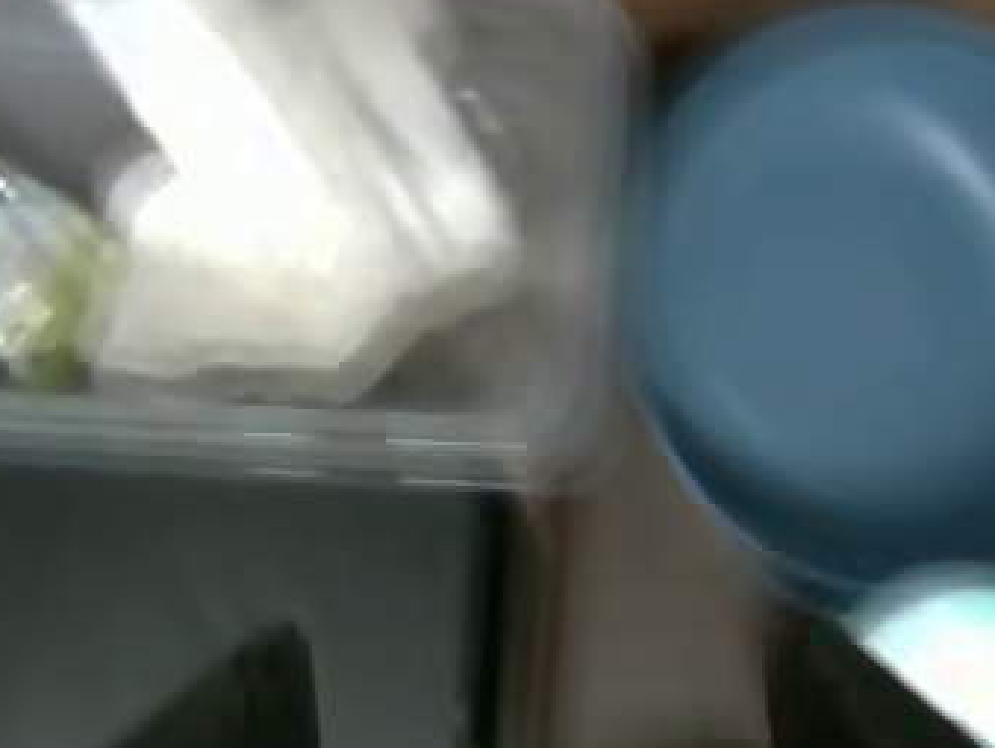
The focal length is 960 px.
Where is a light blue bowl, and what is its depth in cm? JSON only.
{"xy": [884, 251], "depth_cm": 37.5}
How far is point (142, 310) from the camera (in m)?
0.31
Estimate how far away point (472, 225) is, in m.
0.33
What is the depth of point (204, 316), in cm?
30.7
